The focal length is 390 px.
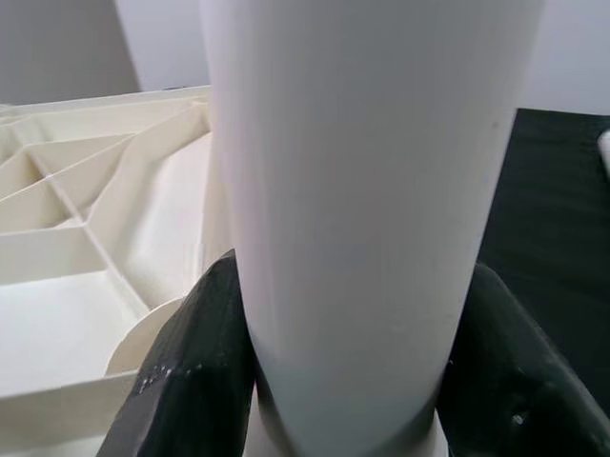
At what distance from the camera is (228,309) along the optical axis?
0.063 meters

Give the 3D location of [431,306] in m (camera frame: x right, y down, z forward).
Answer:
(0.018, 0.012, 0.055)

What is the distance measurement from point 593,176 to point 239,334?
37.6 centimetres

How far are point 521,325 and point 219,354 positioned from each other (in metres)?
0.046

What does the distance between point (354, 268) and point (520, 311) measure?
3.2 centimetres

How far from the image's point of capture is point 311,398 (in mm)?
60

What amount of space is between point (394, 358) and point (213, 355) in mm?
26

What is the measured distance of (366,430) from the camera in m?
0.061

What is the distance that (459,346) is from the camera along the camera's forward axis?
62 mm

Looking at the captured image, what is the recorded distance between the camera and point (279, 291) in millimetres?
55

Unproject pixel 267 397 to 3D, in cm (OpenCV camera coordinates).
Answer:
(-0.7, 3.0, 6.7)

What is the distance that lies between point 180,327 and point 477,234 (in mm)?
48

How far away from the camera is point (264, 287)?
0.057m

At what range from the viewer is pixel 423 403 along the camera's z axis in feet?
0.207

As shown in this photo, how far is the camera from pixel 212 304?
0.063 meters

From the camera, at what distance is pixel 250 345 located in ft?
0.209

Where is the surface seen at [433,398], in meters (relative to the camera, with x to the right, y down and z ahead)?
(0.021, 0.029, 0.065)
